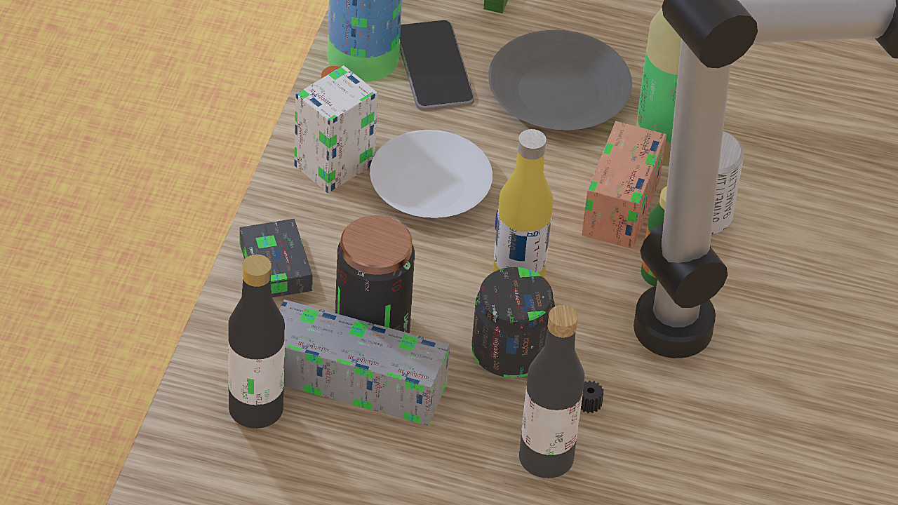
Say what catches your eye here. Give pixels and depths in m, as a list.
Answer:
- jar (511, 320): 3.221 m
- box (624, 184): 3.398 m

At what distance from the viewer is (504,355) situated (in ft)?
10.693

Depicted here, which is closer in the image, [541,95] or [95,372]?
[541,95]

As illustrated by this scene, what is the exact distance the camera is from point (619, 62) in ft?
11.863

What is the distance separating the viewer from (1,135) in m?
4.482

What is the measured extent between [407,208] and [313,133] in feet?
0.461

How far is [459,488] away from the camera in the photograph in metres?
3.182

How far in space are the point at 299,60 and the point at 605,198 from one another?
1.326 m

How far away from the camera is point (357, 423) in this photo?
3235mm

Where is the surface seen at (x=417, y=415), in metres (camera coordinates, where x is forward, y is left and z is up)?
(3.231, 0.034, -0.178)

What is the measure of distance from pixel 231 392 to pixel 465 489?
0.902 ft

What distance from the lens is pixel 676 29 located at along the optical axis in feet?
9.814

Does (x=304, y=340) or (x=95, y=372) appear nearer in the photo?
(x=304, y=340)

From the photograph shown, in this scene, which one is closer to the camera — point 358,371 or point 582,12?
point 358,371

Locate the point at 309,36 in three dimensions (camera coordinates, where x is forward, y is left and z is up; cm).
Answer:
(466.5, 22.1, 34.0)

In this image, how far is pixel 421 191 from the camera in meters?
3.474

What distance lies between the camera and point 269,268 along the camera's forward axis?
307.2cm

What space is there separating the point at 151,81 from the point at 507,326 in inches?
58.64
